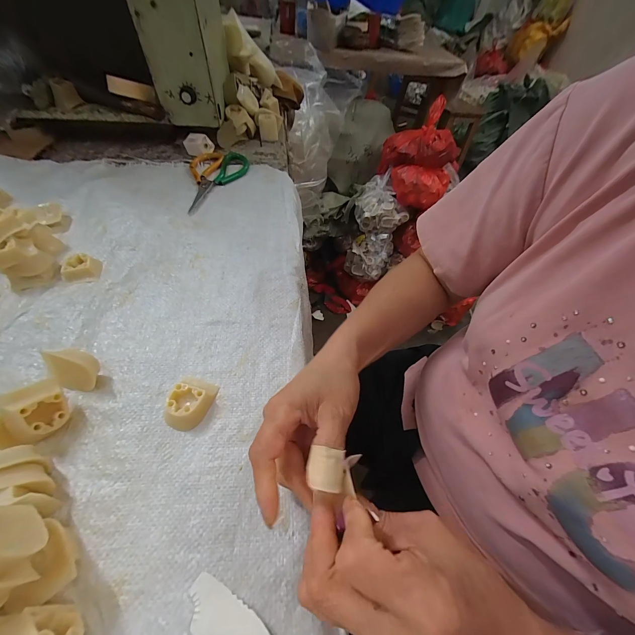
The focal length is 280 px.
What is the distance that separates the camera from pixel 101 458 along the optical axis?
0.236 metres

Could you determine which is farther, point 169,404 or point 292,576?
point 169,404

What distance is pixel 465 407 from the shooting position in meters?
0.255

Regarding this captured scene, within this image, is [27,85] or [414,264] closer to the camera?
[414,264]

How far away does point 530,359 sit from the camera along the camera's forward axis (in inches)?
7.75

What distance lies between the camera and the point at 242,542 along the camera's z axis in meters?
0.209

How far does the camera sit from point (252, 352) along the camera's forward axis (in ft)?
1.002

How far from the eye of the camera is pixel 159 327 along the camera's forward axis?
1.039ft

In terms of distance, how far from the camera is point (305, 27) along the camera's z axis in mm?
1197

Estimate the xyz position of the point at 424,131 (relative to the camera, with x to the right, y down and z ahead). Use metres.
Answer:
(0.407, -0.707, 1.068)

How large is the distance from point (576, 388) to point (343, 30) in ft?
5.670

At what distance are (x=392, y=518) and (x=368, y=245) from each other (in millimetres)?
1087

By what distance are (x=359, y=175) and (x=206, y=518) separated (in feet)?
4.445

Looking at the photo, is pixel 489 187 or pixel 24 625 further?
pixel 489 187

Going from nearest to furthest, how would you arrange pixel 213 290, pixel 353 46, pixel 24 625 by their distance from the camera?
pixel 24 625 < pixel 213 290 < pixel 353 46

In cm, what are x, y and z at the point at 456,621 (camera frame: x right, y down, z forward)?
(6.0, 13.1, 12.1)

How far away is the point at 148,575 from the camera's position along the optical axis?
0.643ft

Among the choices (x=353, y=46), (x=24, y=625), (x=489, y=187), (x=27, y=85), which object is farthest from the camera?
(x=353, y=46)

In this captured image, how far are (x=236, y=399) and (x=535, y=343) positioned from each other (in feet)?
0.822

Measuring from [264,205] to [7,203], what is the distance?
0.379 m

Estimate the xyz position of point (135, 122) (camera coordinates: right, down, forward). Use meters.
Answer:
(-0.346, -0.370, 0.534)

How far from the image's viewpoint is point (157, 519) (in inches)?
8.49

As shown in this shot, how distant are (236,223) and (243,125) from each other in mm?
290
